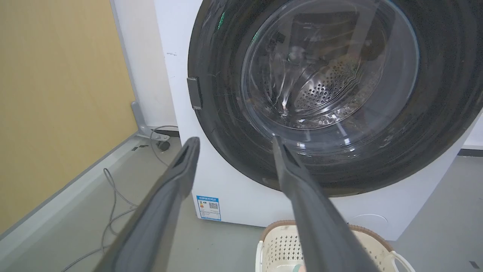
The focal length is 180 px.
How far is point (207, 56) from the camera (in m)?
0.317
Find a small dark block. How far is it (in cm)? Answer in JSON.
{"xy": [194, 93], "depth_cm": 34.5}
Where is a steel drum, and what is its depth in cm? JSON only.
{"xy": [328, 87], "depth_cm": 38.0}
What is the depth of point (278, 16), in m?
0.305
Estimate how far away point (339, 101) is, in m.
0.389
